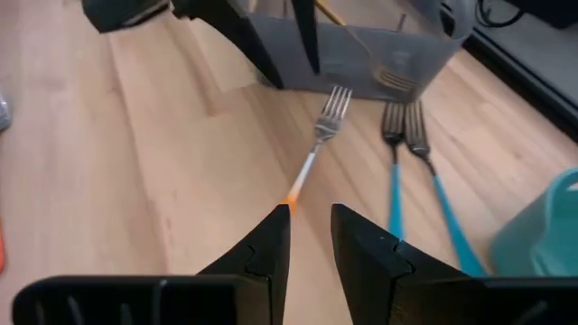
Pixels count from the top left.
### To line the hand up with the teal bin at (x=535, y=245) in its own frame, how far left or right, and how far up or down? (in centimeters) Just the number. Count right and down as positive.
[13.3, 4.7]

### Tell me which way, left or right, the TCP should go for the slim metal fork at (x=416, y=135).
right

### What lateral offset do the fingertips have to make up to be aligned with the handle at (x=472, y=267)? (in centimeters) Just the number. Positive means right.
12.8

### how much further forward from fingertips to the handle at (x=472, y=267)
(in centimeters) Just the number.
8.0

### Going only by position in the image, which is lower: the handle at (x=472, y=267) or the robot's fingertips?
The handle at (x=472, y=267).

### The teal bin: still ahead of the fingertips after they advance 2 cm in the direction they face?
Yes.

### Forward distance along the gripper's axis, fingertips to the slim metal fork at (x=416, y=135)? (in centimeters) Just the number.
17.5

